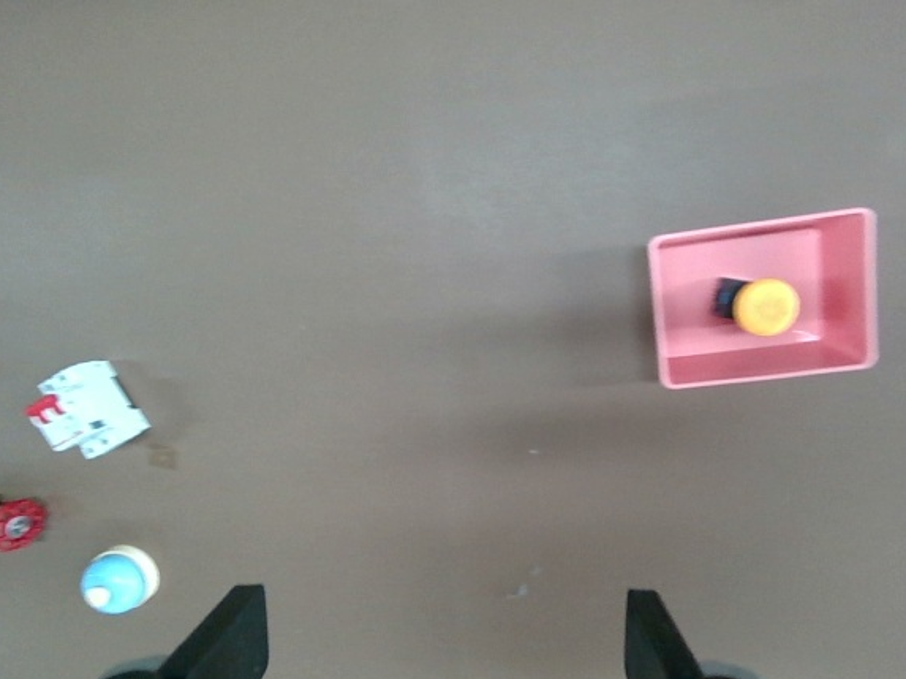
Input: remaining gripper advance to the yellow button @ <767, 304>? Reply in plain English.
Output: Along where the gripper points, the separation between its tips and the yellow button @ <767, 304> is 0.251 meters.
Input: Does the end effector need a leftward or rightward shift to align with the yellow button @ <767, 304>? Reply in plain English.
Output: In the photo, the yellow button @ <767, 304> is found to the right of the gripper.
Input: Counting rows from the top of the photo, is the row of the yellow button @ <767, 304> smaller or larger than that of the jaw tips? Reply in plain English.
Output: The row number is smaller for the yellow button @ <767, 304>.
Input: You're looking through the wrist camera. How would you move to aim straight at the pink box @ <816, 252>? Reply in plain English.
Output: To center the pink box @ <816, 252> on the tool axis, the gripper moves 0.266 meters right and 0.124 meters up.
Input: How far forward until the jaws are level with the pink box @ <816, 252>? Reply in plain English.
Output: For the fingertips to be even with the pink box @ <816, 252>, the arm must advance 0.322 meters.
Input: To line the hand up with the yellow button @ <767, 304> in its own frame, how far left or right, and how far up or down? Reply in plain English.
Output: The alignment correction needed for the yellow button @ <767, 304> in the tool frame is 0.196 meters right and 0.083 meters up.
